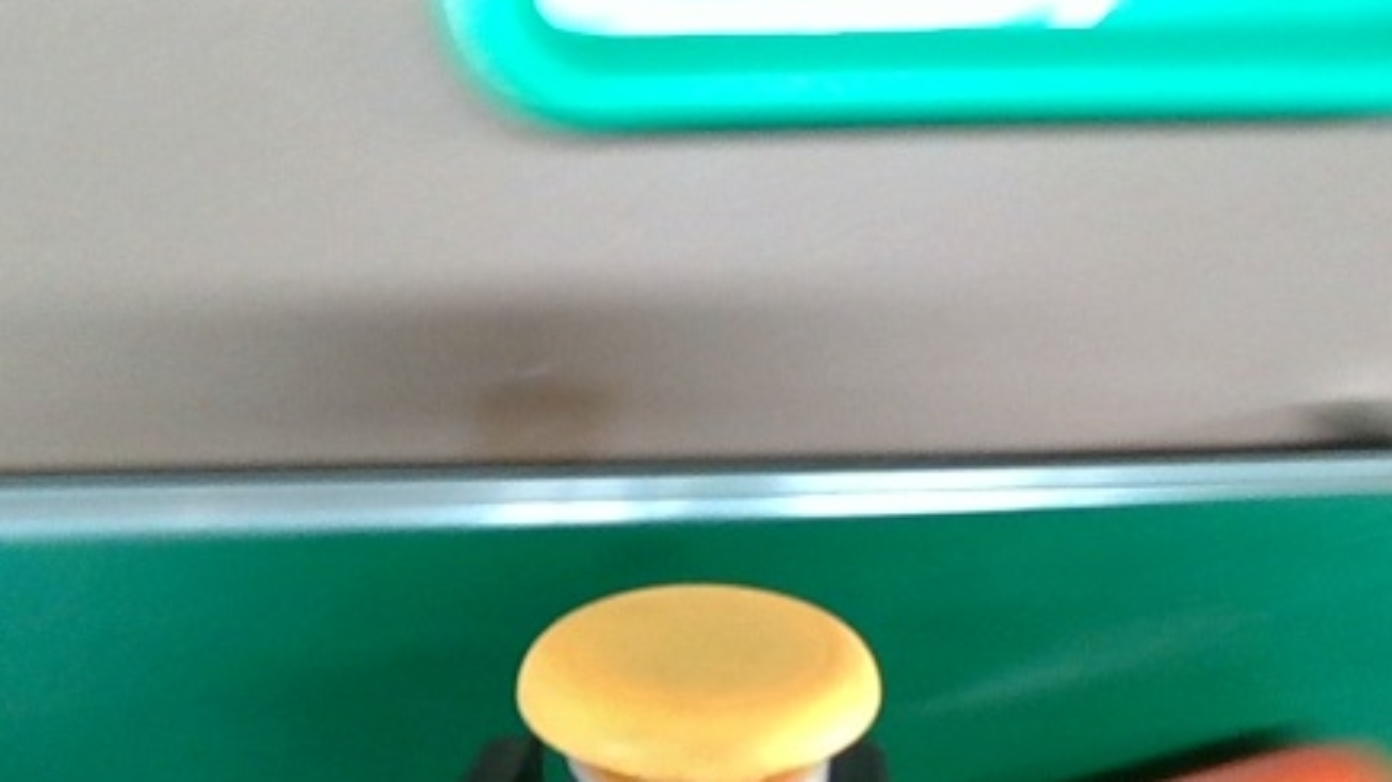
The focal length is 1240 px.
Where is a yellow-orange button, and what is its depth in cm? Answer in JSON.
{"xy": [691, 694], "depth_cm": 12.9}
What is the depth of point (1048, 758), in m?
0.24
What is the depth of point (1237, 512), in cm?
23.1
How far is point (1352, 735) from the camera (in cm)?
24.2
